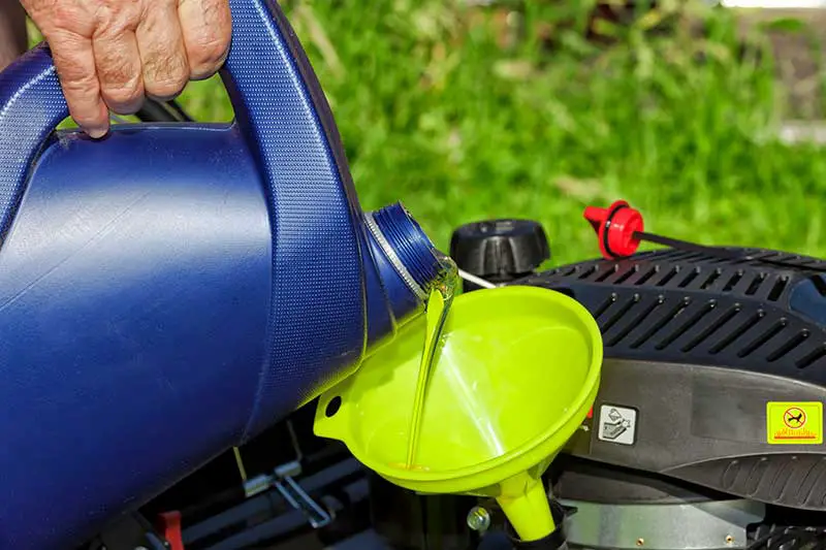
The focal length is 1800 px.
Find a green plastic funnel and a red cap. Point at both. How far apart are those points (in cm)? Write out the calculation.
Green plastic funnel: pixel (476, 399), depth: about 88.0 cm
Red cap: pixel (615, 228), depth: about 98.1 cm
Difference across the image: about 11.7 cm
Depth difference = 98.1 - 88.0 = 10.1 cm
Distance = sqrt(difference across the image^2 + depth difference^2) = sqrt(11.7^2 + 10.1^2) = 15.5 cm
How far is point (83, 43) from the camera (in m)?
0.763
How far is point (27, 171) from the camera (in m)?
0.771
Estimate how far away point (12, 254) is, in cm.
76.1
